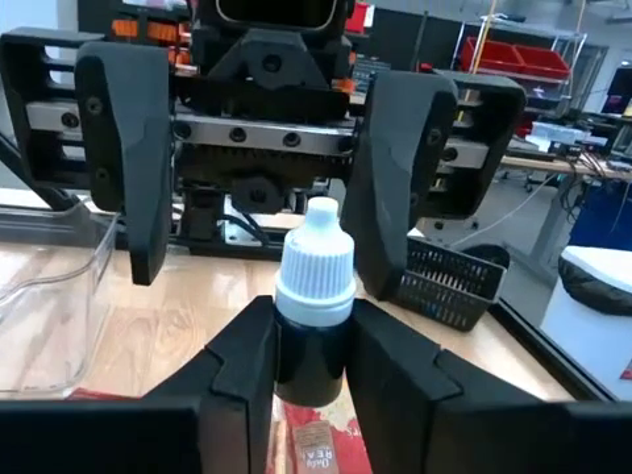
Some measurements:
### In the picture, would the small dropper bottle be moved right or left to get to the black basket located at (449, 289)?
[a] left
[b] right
[b]

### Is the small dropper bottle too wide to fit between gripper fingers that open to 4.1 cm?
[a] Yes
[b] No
[b]

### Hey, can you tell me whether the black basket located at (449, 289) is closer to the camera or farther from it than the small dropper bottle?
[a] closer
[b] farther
[b]

